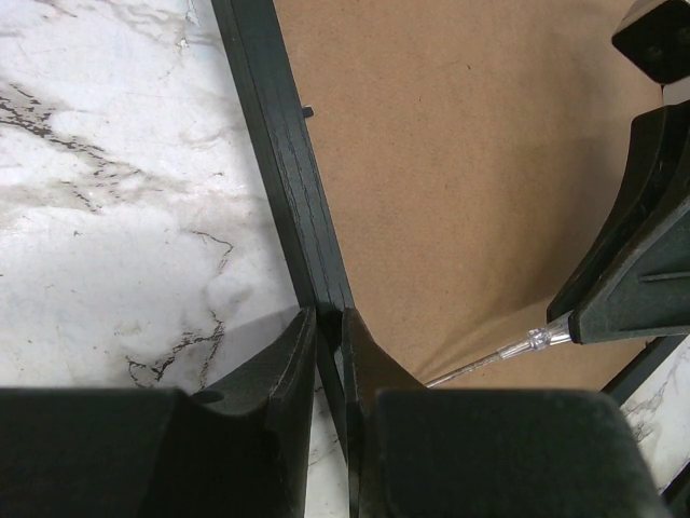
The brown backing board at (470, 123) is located 0.11 m from the end effector's fingertips.
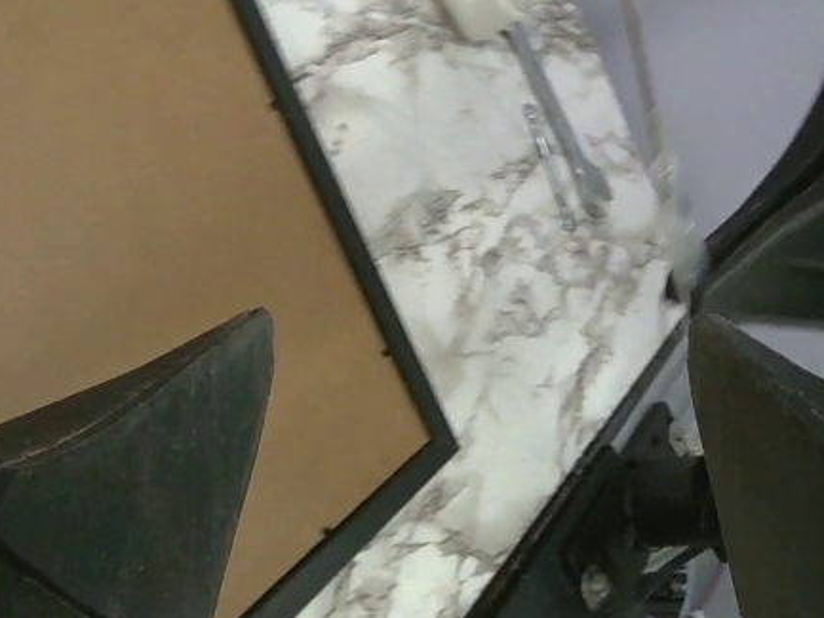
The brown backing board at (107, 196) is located 0.23 m from the end effector's fingertips.
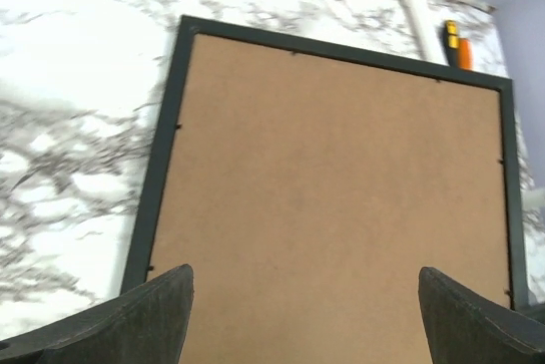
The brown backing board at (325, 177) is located 0.20 m from the end effector's fingertips.
